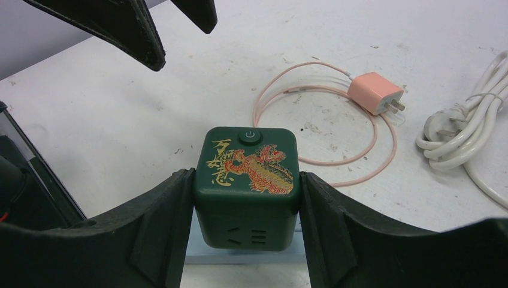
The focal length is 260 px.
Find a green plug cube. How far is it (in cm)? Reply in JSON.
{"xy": [247, 178], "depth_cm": 13.1}
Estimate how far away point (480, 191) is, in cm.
22.9
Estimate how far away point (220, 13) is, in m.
0.51
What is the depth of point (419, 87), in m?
0.32
